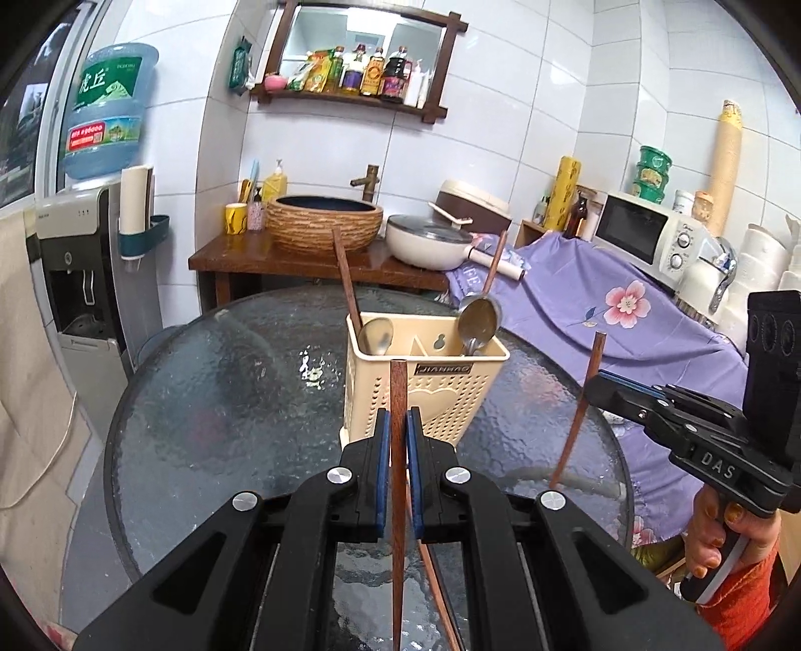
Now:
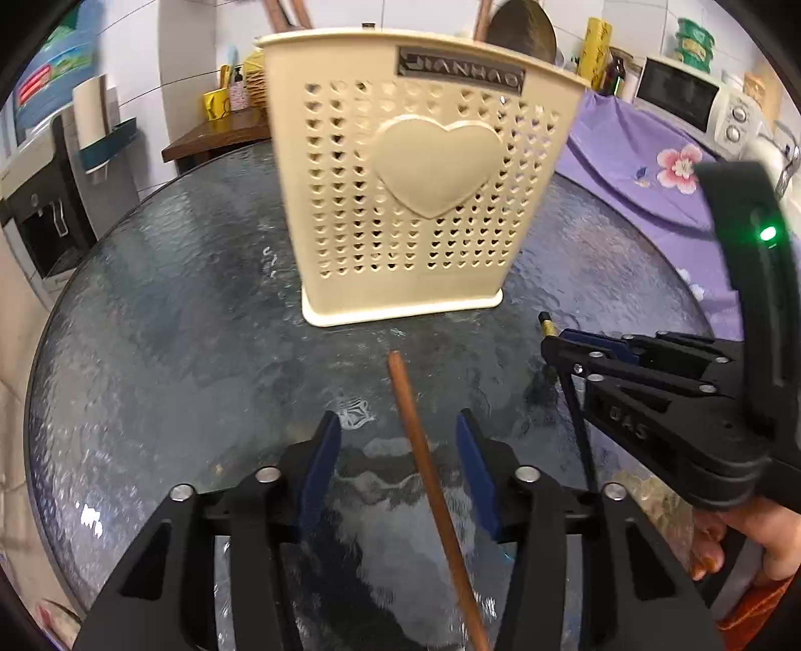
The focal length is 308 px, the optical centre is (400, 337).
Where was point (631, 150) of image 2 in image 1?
[584, 291]
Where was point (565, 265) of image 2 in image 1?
[501, 425]
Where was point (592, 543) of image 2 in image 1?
on the gripper
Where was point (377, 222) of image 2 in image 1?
hidden
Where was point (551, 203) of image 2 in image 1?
[502, 369]
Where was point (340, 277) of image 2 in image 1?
hidden
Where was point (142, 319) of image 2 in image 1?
[226, 445]
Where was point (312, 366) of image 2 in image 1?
hidden
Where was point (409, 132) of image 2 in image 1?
[415, 396]
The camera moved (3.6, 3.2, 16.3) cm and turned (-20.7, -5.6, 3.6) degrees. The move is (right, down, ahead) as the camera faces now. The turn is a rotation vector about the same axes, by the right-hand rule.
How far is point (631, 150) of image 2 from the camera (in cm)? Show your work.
In image 1: (584, 291)
Lens distortion: too large to triangulate
Estimated depth ≈ 55.2 cm
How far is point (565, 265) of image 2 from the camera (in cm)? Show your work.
In image 1: (501, 425)
Lens distortion: too large to triangulate
Estimated depth ≈ 25.4 cm
